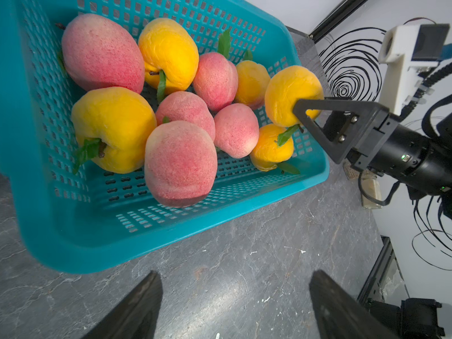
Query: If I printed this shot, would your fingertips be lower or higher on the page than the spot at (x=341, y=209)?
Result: lower
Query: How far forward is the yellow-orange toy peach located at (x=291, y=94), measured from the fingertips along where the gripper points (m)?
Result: 0.188 metres
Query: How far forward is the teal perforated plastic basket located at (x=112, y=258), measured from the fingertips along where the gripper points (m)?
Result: 0.022 metres
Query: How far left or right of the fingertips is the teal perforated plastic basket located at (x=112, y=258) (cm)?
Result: 7.9 centimetres to the left
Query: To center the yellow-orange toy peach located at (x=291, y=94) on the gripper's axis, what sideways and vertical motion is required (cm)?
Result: 7.0 centimetres to the right / 6.2 centimetres up
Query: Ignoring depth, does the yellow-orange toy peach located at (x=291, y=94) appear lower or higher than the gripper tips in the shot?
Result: higher
